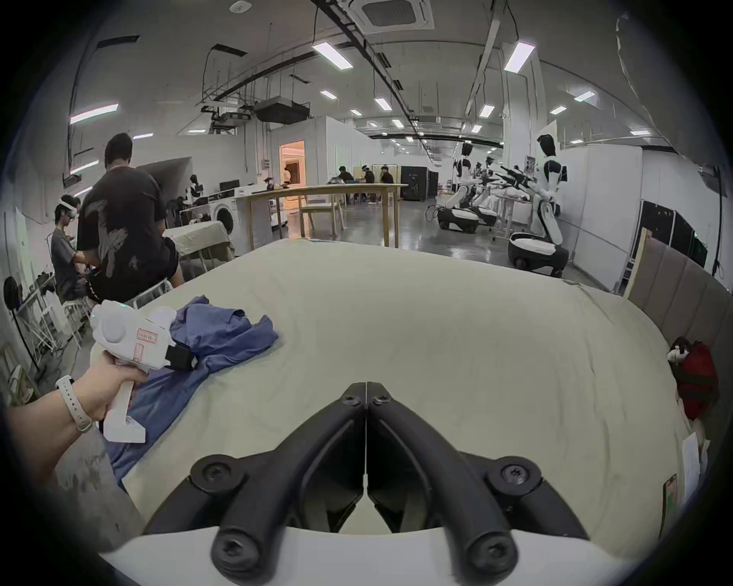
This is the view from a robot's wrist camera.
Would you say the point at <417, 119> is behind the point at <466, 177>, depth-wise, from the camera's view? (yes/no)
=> yes
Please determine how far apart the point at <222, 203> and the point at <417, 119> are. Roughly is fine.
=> 7.6 m
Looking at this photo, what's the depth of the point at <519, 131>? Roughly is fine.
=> 3.4 m
